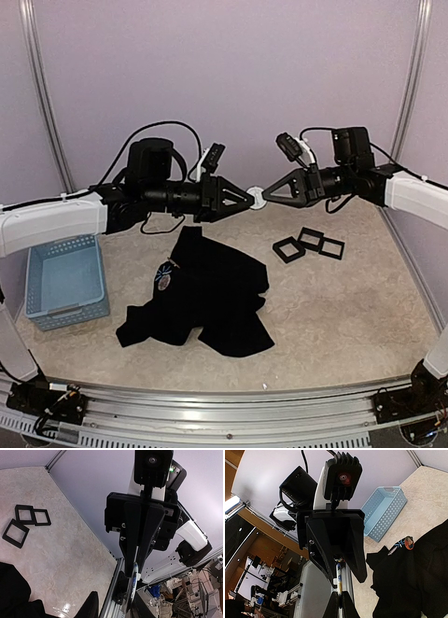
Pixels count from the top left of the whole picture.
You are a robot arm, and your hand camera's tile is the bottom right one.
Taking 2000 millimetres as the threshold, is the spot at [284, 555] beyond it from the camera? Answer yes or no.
yes
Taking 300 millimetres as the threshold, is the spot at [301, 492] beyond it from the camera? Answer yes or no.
no
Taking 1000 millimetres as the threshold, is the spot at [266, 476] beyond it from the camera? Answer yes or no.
no
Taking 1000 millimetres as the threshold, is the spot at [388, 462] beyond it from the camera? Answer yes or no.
no
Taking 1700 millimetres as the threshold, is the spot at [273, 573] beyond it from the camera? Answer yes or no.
yes
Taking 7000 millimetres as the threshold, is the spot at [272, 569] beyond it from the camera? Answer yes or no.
no
